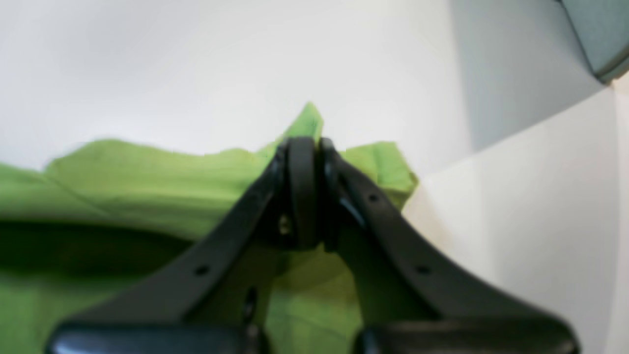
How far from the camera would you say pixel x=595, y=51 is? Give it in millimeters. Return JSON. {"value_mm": 224}
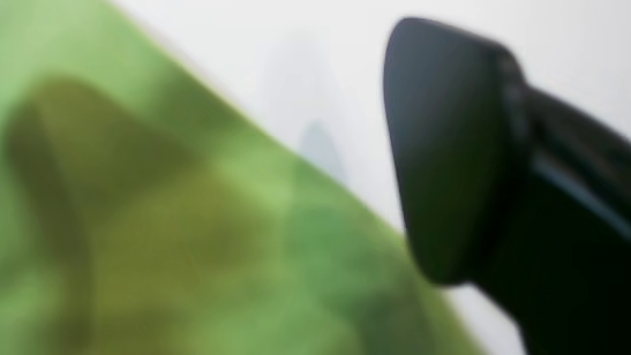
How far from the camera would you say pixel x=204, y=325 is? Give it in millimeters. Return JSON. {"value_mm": 128}
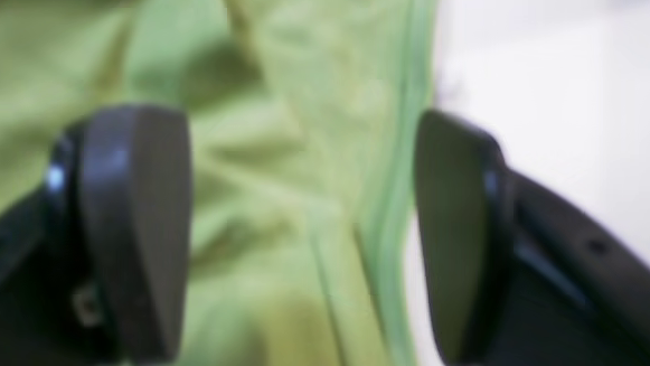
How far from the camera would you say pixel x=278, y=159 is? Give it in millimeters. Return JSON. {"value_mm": 168}
